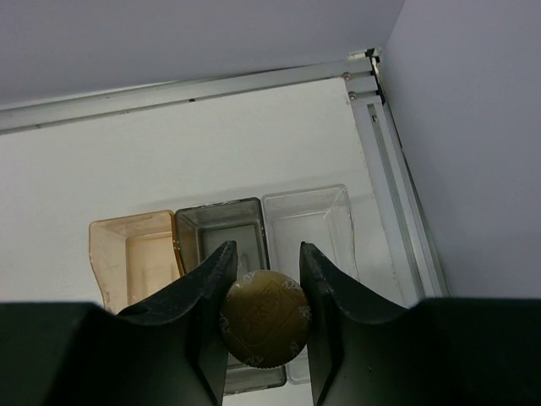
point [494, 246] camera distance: 29.1 centimetres
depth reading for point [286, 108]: 40.3 centimetres
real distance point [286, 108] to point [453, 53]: 18.0 centimetres
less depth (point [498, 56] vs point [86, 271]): point [498, 56]
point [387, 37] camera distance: 41.1 centimetres
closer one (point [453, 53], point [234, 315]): point [234, 315]
